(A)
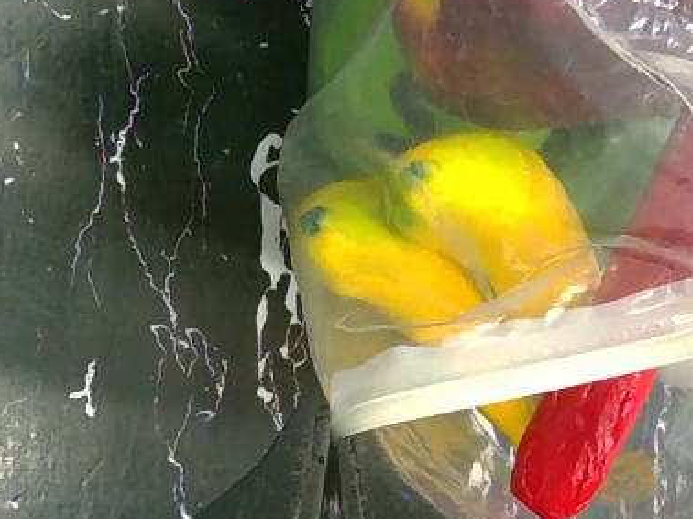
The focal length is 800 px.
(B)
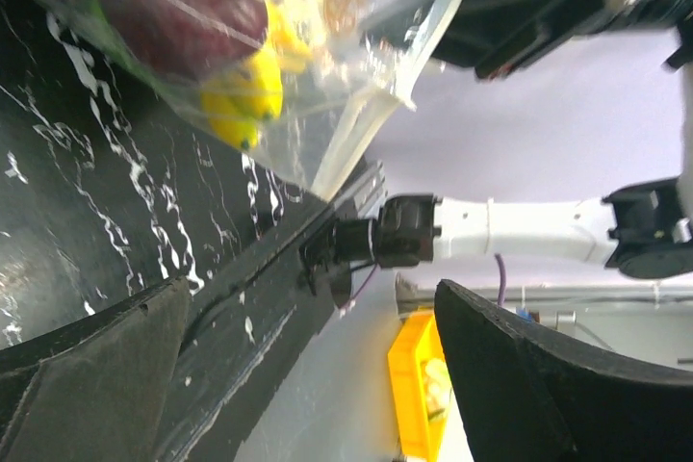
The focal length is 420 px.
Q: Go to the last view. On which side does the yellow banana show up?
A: Left.
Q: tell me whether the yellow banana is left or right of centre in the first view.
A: Right.
